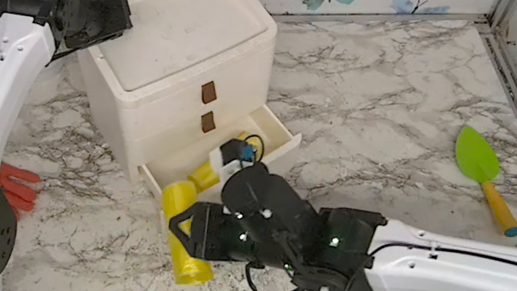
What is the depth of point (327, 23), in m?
1.232
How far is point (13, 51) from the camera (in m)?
0.576
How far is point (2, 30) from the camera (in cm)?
59.3
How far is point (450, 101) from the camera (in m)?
1.096
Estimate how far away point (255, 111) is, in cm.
99.2
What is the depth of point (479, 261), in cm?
49.6
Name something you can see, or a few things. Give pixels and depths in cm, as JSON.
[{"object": "white top drawer", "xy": [207, 89], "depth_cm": 85.4}]
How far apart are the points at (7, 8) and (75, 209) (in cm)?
45.4
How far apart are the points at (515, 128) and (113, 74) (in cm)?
75.2
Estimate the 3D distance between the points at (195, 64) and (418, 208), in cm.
46.0
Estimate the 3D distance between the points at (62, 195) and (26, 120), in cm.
17.3
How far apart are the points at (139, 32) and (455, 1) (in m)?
0.741
